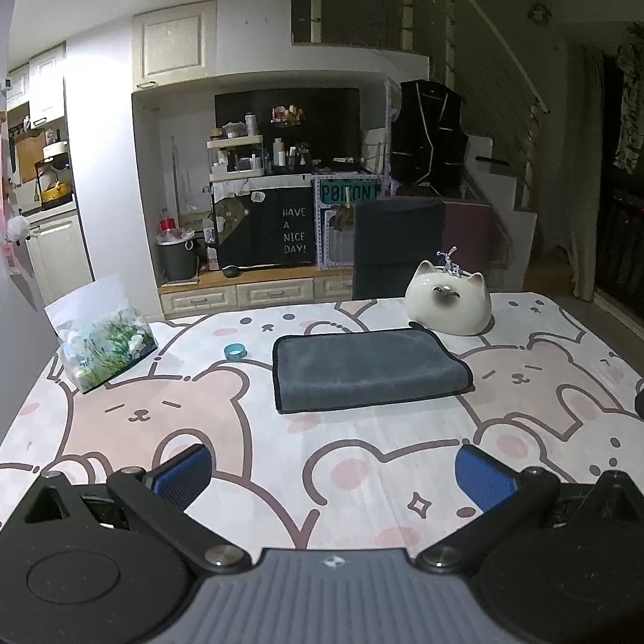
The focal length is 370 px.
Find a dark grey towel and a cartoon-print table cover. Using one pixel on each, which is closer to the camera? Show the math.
Dark grey towel: at (327, 372), depth: about 58.1 cm
Cartoon-print table cover: at (368, 477), depth: about 43.3 cm
Comparison: 43.3 < 58.1
Closer: cartoon-print table cover
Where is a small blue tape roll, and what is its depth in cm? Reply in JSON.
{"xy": [234, 351], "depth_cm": 64.6}
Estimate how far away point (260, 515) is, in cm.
38.5
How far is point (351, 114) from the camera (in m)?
2.111
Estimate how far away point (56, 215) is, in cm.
171.5
